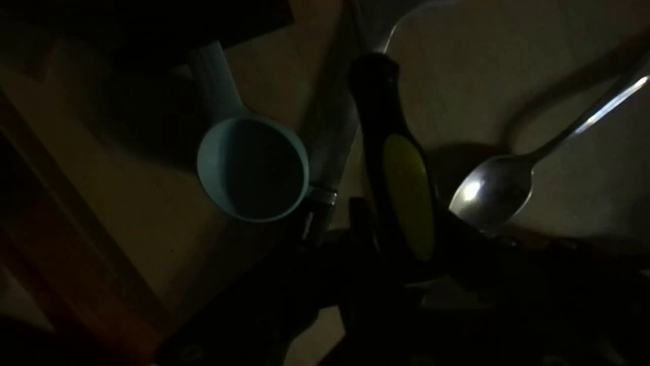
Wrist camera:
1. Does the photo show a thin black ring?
nope
